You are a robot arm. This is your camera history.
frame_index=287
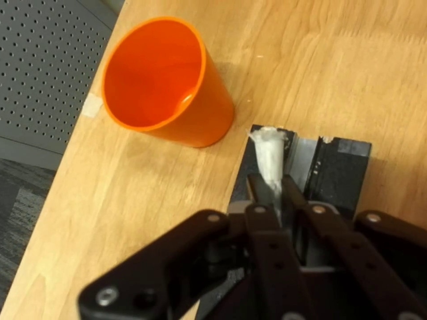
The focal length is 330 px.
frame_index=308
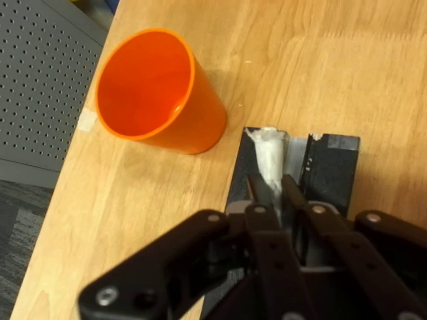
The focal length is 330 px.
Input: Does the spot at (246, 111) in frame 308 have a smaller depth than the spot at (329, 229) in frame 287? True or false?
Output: false
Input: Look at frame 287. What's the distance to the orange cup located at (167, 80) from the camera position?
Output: approximately 10.3 in
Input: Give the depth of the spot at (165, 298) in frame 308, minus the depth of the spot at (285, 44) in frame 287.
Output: -7.2 in
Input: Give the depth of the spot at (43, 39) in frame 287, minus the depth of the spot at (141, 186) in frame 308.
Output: 20.6 in
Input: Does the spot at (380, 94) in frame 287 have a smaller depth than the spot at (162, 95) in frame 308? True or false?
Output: true
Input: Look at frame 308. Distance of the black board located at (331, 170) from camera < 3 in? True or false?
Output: false
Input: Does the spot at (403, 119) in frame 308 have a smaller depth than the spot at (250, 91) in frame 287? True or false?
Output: true
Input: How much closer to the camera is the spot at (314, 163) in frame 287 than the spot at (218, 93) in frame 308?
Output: 4.3 in
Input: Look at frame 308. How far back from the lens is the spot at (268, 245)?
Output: approximately 3.8 in
